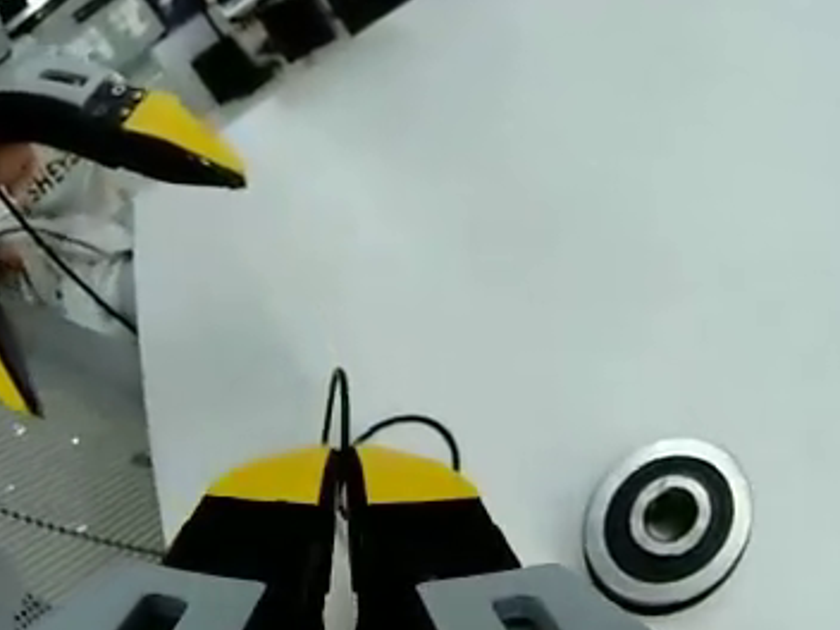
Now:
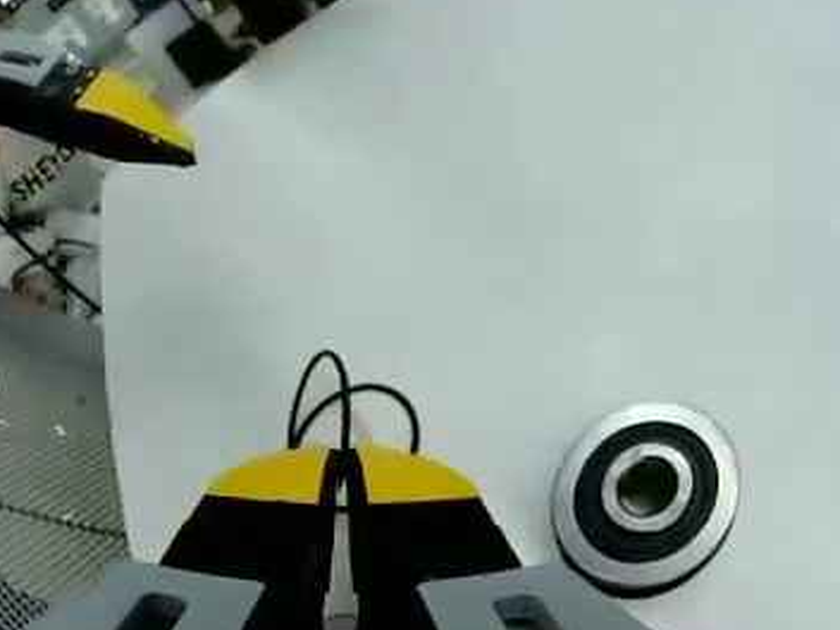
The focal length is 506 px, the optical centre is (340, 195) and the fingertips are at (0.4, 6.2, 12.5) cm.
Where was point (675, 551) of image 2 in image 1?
[693, 572]
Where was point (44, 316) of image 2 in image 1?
[84, 336]
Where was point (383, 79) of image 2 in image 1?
[416, 109]
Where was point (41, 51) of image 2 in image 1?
[85, 70]
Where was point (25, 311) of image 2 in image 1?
[66, 331]
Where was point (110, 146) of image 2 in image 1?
[156, 166]
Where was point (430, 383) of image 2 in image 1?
[463, 410]
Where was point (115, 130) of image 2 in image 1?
[163, 151]
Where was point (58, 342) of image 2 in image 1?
[99, 364]
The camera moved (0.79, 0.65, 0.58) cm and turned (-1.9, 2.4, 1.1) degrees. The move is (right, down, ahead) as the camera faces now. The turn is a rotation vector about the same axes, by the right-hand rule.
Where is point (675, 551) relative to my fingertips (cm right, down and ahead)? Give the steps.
Match in image 1: (693, 572)
Lens distortion: too large to triangulate
Estimated depth ≈ 6.2 cm
Right of the camera ≈ 6.4 cm
Down from the camera ≈ 6.8 cm
Offset = (right, down, depth) - fingertips = (6.4, 6.8, 6.2) - (0.4, 6.2, 12.5) = (6.0, 0.6, -6.3) cm
Would closing now pinch that exact spot? no
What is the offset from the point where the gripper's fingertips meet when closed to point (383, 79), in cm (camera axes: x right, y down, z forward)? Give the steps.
Match in image 1: (416, 109)
Lens distortion: small
Corrected for the turn = (416, 109) rotated by (1.9, -2.4, -1.1) degrees = (393, 91)
Parallax in y = 91 - 79 = 12 px
Pixels from centre = 91 - 195 = -104 px
Depth = (focal length * move down - pixels from centre * move ahead) / parallax = (506 * 0.65 - (-104) * 0.58) / 12 = (328.9 - (-60.32)) / 12 = 389.22 / 12 = 32.4 cm
Right of the camera ≈ 2.8 cm
Down from the camera ≈ -7.6 cm
Offset = (right, down, depth) - fingertips = (2.8, -7.6, 32.4) - (0.4, 6.2, 12.5) = (2.4, -13.8, 19.9) cm
Would closing now pinch that exact spot? no
